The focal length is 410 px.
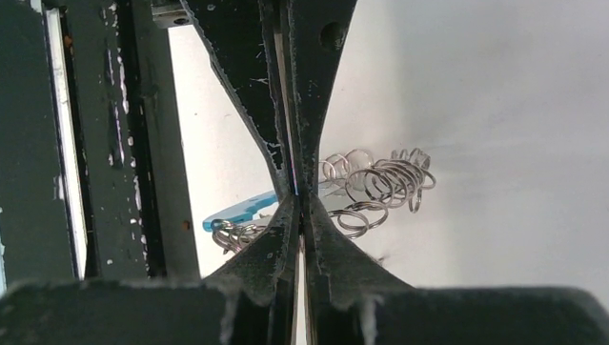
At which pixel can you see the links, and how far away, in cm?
(379, 177), 32.6 cm

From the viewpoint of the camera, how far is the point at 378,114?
0.327 meters

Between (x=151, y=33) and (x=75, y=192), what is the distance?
14.6 centimetres

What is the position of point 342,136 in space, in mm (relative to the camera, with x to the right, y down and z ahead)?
(31, -29, 329)

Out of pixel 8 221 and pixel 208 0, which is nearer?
pixel 208 0

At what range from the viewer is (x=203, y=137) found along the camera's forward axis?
1.094ft

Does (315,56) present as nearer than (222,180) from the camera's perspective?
Yes

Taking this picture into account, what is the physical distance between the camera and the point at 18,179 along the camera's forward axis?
0.335 m

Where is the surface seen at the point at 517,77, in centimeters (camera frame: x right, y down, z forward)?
(17.0, -7.6, 32.2)

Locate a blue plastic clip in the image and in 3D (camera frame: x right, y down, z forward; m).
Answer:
[243, 209], at (-0.047, 0.028, 0.320)

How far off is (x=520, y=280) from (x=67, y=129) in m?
0.387

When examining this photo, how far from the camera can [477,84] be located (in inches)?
12.73

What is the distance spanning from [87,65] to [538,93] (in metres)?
0.368

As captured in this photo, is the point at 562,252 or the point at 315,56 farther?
the point at 562,252

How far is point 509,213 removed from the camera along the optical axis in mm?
325

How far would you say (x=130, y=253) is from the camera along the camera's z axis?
0.336 meters

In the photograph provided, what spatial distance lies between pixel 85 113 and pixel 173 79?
0.254 ft

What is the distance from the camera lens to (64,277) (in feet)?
1.107

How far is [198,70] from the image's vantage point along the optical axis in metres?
0.332
